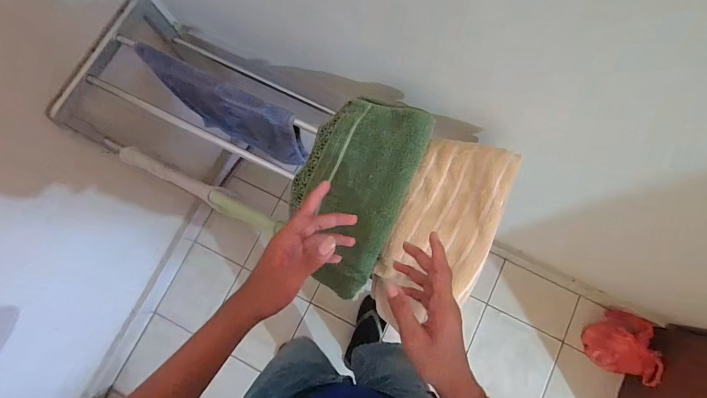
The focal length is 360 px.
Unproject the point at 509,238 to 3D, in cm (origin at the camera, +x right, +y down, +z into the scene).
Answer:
(55.0, 13.7, 127.1)

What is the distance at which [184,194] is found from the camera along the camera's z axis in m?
1.215

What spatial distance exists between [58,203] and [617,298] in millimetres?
1557

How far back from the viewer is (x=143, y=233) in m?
1.115

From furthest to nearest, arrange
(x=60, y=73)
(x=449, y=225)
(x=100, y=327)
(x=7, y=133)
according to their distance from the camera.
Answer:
(x=100, y=327)
(x=60, y=73)
(x=7, y=133)
(x=449, y=225)

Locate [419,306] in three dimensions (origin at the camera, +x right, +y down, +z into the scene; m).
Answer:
(0.084, 0.137, 0.464)

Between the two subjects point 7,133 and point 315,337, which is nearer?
point 7,133

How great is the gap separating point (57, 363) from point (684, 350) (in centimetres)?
179.3

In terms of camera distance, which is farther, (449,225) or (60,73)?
(60,73)

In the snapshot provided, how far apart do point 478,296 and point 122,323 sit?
1243mm

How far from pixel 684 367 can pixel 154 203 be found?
1.651 m

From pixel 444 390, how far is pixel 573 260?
992 millimetres

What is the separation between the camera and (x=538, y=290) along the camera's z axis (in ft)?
4.357

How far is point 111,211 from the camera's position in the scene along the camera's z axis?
95.9 centimetres

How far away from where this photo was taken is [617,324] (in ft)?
4.038

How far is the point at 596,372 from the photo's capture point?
133.0cm

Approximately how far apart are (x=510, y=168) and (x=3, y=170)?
922 mm

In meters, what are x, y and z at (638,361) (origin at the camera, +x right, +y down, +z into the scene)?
(0.933, 0.530, 1.183)

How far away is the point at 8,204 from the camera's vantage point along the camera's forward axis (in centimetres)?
71.7

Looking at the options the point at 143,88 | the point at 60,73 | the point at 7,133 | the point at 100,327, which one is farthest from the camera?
the point at 100,327

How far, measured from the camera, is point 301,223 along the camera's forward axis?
1.307 ft

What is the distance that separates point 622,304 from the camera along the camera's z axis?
3.740ft

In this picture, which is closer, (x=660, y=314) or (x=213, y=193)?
(x=213, y=193)
